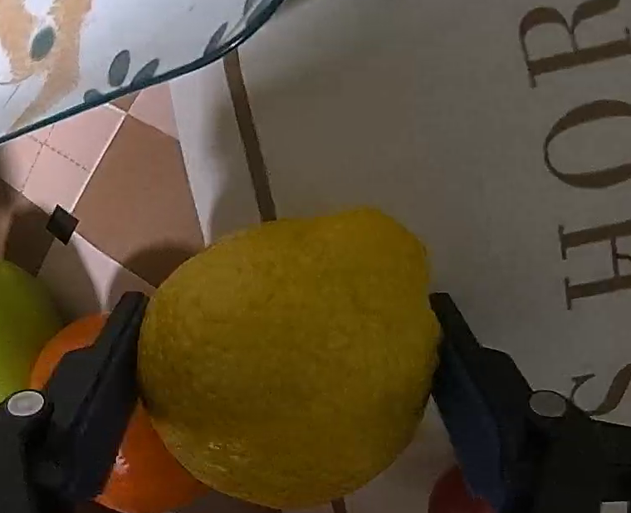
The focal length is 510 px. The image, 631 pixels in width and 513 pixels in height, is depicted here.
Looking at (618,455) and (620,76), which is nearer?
(618,455)

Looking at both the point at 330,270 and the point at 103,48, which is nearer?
the point at 330,270

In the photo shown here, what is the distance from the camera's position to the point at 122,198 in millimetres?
158

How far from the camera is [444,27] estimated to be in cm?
11.2

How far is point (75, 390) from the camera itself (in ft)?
0.258

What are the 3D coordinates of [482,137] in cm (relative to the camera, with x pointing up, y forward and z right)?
(2.7, 11.6, 4.0)

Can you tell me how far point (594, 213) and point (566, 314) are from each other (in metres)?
0.026

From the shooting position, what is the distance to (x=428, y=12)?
0.112 m

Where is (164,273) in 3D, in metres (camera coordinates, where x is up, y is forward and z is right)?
(-0.006, 0.159, -0.048)

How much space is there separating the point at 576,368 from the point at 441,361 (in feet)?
0.167

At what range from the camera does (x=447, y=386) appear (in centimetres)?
9.6

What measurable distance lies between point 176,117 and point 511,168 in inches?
3.73

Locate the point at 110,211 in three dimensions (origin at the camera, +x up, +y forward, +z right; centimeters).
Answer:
(1.4, 16.2, -6.8)

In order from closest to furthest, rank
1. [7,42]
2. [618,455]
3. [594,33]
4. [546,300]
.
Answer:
[618,455], [594,33], [546,300], [7,42]

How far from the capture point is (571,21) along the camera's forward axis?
0.331ft

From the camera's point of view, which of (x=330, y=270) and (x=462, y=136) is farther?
(x=462, y=136)

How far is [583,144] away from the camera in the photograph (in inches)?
4.25

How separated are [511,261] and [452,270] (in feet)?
0.051

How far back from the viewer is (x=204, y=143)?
142 millimetres

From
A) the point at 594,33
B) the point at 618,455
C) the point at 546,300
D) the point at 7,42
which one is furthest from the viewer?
the point at 7,42

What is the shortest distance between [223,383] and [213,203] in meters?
0.072

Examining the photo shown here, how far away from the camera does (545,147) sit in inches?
4.39

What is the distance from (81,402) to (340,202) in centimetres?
8.2
